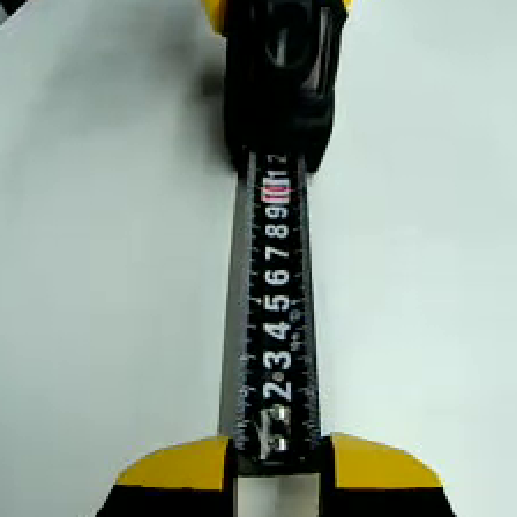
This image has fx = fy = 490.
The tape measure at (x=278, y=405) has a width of 2.5 cm.
